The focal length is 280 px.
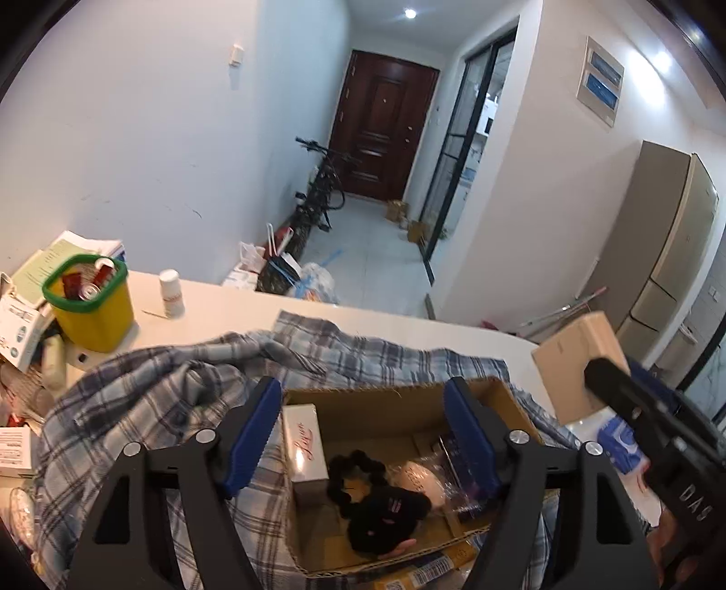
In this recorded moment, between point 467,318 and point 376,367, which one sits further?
point 467,318

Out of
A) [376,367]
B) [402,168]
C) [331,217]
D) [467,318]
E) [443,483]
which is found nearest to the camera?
[443,483]

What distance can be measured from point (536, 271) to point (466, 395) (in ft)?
5.57

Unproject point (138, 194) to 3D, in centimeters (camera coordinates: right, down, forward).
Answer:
(-64.9, -32.6, 56.2)

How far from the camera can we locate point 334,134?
333.8cm

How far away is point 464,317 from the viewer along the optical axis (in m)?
1.67

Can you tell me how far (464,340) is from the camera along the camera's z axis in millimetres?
457

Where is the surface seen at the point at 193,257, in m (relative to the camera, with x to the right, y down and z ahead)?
(-0.708, -0.206, 1.002)

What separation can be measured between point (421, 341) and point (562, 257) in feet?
4.97

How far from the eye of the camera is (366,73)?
109.93 inches

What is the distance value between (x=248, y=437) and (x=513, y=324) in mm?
1917

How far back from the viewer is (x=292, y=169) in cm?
213.3

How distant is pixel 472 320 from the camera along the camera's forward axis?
5.510 ft

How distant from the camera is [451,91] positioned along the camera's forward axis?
2309mm

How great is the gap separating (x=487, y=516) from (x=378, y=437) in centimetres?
14.6

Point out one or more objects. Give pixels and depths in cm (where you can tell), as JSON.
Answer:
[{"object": "white tabletop", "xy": [218, 304], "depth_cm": 38.0}, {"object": "rumpled blue-and-white plaid cloth", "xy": [150, 400], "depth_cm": 19.7}, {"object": "clear plastic packet", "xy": [422, 477]}, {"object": "small white bottle", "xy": [171, 293], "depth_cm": 32.2}, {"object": "open brown cardboard box", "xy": [363, 400], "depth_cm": 20.9}]

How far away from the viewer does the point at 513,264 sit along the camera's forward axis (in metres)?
1.43

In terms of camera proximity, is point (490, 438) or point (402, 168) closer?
point (490, 438)
